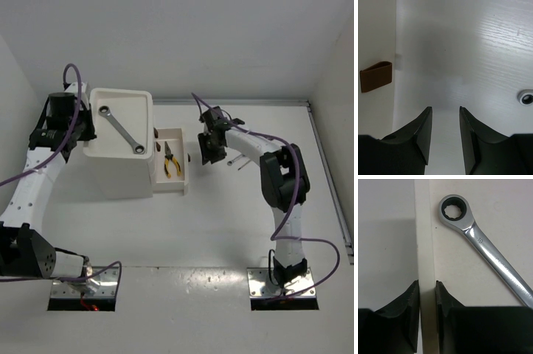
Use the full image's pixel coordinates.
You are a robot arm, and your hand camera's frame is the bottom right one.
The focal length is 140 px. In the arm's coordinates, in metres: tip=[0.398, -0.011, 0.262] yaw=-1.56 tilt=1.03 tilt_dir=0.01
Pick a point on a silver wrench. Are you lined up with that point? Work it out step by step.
Silver wrench: pixel (489, 253)
Going straight down, the gripper lands at: (428, 284)
Gap right in the picture ≈ 0.068 m
Gap up in the picture ≈ 0.035 m
Picture right, in the arm's axes = (cos(yaw), sin(yaw)) = (cos(-1.56), sin(-1.56)) = (0.011, -1.000)
Picture up, in the arm's axes = (-sin(yaw), cos(yaw)) = (1.000, 0.011)
Move = gap right × picture right + gap up × picture up = 0.068 × (0.011, -1.000) + 0.035 × (1.000, 0.011) = (0.036, -0.068) m
Target = tip + move = (0.398, -0.011) + (0.036, -0.068) = (0.434, -0.079) m
Distance to move = √(0.036² + (-0.068)²) = 0.077 m
Lined up (within 0.02 m)? 0.077 ≥ 0.02, so no
